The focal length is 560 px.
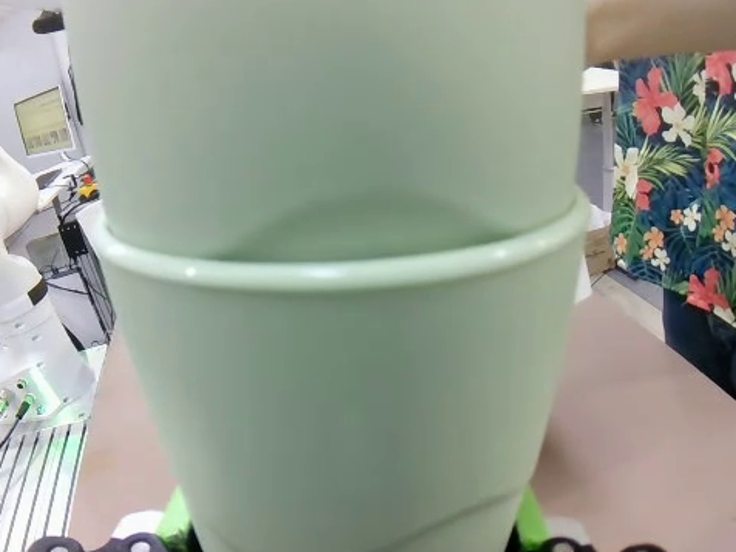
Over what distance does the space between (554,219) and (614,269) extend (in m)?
2.68

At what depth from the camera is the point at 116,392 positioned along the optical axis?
1.982 feet

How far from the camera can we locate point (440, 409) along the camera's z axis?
0.07 meters

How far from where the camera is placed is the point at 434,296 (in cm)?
6.2

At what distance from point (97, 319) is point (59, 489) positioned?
1.91 metres

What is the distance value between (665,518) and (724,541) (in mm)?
51

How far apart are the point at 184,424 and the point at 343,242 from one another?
0.127 ft

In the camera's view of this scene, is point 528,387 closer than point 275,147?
No

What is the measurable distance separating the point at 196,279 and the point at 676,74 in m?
0.67

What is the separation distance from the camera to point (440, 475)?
7.6 centimetres

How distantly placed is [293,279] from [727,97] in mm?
614

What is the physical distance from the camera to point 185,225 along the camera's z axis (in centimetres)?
6.1

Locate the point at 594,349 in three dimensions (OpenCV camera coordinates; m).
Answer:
(0.235, 0.073, 0.534)

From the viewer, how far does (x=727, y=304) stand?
0.56 m

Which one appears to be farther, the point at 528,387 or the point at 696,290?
the point at 696,290

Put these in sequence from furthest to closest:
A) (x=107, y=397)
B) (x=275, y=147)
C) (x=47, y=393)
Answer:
(x=47, y=393) → (x=107, y=397) → (x=275, y=147)

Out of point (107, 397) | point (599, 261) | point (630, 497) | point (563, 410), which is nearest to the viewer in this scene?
point (630, 497)

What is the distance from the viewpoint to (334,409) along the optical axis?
6.7cm

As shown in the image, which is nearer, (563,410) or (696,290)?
(563,410)

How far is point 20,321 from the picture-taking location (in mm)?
751

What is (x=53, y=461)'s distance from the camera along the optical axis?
70.2 centimetres

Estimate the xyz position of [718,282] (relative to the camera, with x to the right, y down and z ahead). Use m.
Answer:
(0.421, 0.004, 0.571)

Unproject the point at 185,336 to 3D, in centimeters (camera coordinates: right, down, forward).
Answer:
(-2.3, 0.8, 6.7)
